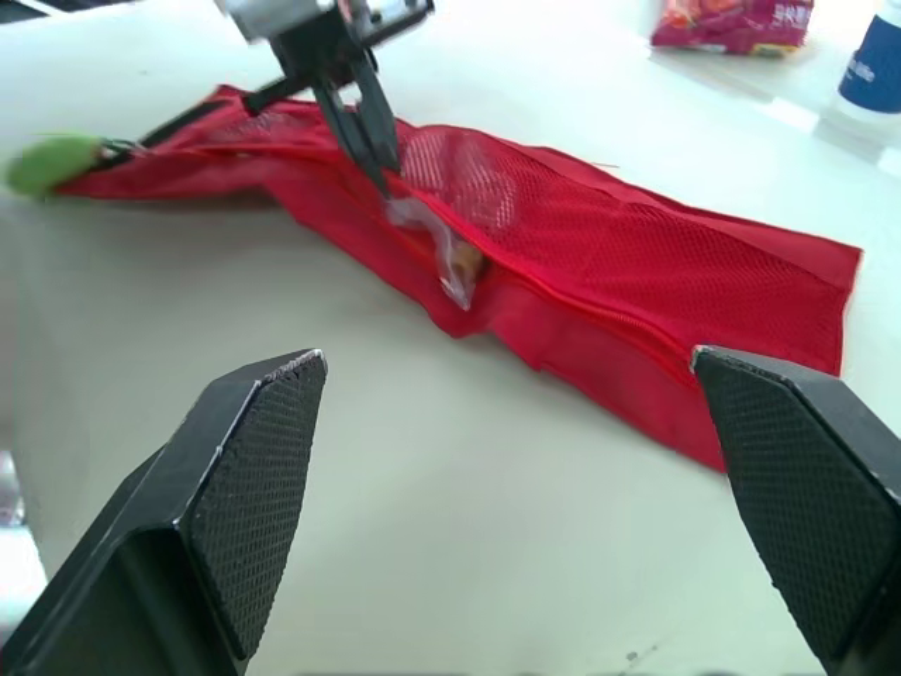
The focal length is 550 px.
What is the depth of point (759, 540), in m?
0.08
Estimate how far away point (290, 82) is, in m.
0.30
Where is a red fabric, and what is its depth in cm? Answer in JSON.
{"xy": [611, 278], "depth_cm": 30.3}
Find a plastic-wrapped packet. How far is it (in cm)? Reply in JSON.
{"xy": [461, 261], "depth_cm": 30.3}
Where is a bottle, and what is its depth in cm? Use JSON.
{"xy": [870, 85], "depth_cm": 43.5}
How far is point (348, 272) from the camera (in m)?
0.32
